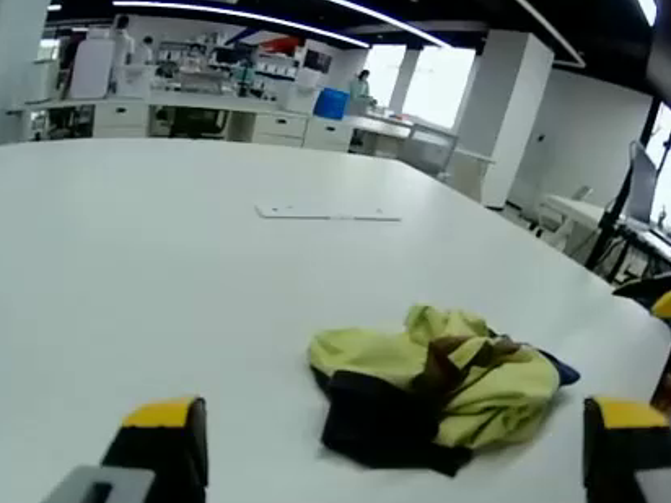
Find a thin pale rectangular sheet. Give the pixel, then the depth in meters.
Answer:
[329, 214], 0.635 meters

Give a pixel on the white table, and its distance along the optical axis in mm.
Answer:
[100, 267], 338 mm

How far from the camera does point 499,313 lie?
437mm

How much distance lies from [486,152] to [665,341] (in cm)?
432.4

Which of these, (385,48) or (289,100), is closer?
(289,100)

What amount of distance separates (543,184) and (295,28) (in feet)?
18.603

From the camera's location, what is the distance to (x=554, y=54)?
384.4 cm

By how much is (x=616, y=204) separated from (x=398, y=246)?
2.664ft

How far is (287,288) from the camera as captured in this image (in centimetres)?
39.5

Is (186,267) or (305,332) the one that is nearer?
(305,332)

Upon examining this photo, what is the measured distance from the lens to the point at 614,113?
3501 millimetres

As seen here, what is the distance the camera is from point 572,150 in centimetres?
417.0

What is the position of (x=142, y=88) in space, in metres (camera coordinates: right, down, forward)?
(-1.378, -1.098, 1.905)

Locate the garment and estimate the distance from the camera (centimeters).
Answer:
(434, 384), 23.8 centimeters

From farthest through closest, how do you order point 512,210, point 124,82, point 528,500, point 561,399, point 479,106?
point 512,210, point 479,106, point 124,82, point 561,399, point 528,500

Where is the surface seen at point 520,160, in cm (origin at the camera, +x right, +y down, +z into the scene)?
(270.0, -138.9, 444.4)

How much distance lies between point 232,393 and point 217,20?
25.168ft

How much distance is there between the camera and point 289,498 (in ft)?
0.583

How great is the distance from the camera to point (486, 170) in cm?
407.8

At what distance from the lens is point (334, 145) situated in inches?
104.06
